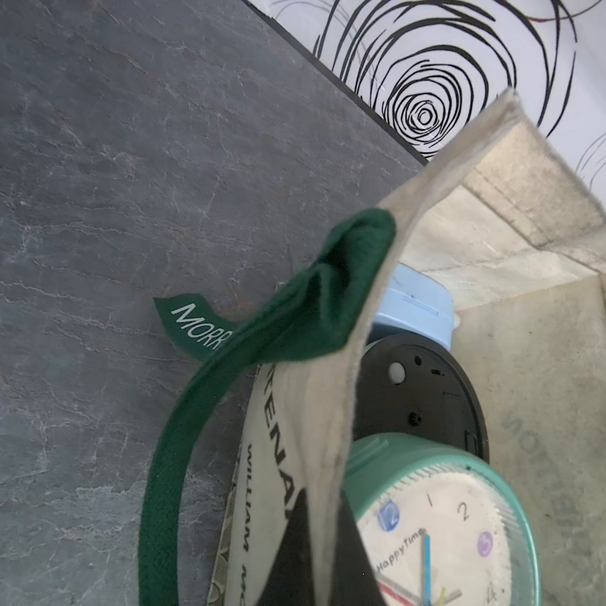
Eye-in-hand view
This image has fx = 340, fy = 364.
| hand-frame displacement to the teal alarm clock | right 2 inches, then down 2 inches, then forward 1 inch |
